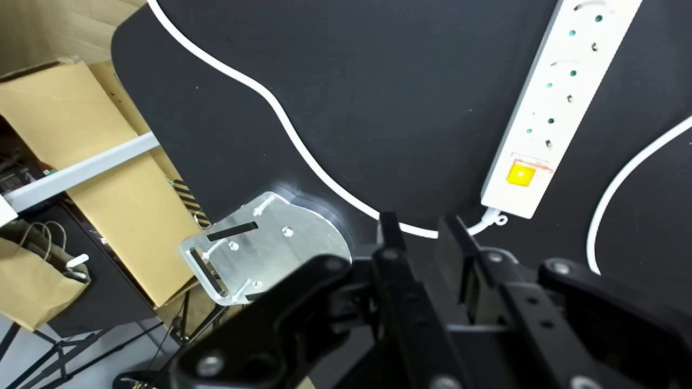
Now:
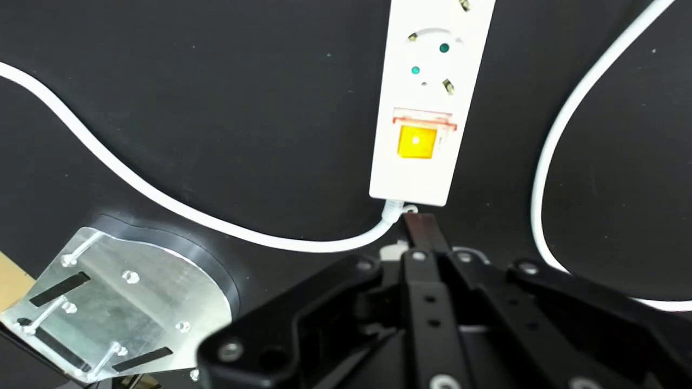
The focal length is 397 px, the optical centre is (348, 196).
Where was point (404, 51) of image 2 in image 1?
[524, 118]
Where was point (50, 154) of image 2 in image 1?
[259, 140]
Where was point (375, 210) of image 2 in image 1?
[477, 214]
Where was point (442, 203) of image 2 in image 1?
[529, 217]
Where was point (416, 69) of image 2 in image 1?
[529, 130]
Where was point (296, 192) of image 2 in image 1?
[421, 193]
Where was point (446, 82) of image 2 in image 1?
[548, 141]
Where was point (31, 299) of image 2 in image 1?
[208, 235]
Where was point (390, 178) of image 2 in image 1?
[497, 194]
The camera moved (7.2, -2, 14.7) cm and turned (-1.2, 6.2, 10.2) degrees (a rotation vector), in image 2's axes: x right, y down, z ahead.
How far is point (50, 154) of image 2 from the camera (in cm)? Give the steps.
In image 1: (259, 140)
Lens distortion: small
Without the rotation = (259, 140) rotated by (1.2, -6.2, -10.2) degrees = (203, 151)
Shift in x = 203 − 50 = 153 px
Pixels from centre = 203 − 348 = -145 px
Depth = (focal length × move right − pixels from centre × move ahead) / shift = (397 × 7.2 − (-145) × 14.7) / 153 = (2858.4 − (-2131.5)) / 153 = 4989.9 / 153 = 32.6 cm
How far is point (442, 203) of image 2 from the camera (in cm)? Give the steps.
In image 1: (529, 217)
Lens distortion: small
Without the rotation = (529, 217) rotated by (1.2, -6.2, -10.2) degrees = (480, 181)
Shift in x = 480 − 442 = 38 px
Pixels from centre = 480 − 348 = 132 px
Depth = (focal length × move right − pixels from centre × move ahead) / shift = (397 × 7.2 − 132 × 14.7) / 38 = (2858.4 − 1940.4) / 38 = 918 / 38 = 24.2 cm
